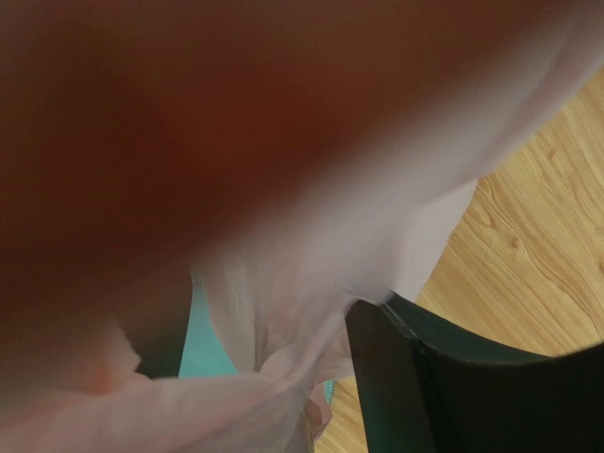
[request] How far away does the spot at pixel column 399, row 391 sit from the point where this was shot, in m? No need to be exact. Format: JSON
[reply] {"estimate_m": 0.09}
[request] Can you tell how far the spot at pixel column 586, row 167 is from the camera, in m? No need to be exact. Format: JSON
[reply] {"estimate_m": 0.38}
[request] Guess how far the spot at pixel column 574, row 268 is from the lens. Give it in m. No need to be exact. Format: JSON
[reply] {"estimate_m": 0.40}
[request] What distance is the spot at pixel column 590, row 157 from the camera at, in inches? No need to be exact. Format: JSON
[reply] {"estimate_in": 15}
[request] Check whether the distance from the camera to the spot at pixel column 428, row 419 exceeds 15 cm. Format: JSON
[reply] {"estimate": false}
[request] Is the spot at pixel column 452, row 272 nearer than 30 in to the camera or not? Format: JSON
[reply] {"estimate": true}
